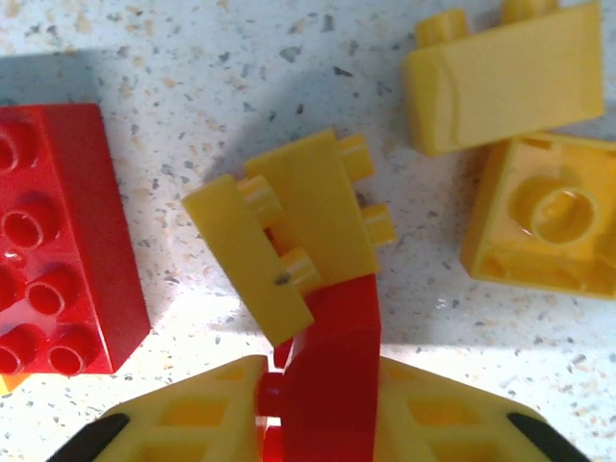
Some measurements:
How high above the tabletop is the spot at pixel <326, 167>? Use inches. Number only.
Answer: 0.6
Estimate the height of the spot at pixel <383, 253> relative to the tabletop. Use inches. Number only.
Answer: 0.0
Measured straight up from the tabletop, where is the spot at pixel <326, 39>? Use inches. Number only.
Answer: 0.0
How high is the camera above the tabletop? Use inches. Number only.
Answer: 3.5
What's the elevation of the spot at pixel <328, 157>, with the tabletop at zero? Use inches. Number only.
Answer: 0.6
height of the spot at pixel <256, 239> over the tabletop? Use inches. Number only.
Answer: 1.2
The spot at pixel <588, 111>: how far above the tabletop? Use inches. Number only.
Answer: 0.6
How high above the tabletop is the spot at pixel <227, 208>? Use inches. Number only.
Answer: 1.2
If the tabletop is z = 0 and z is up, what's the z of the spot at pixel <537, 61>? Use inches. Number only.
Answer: 0.6
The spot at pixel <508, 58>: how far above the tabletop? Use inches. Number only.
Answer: 0.6
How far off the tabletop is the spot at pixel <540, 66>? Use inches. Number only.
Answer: 0.6
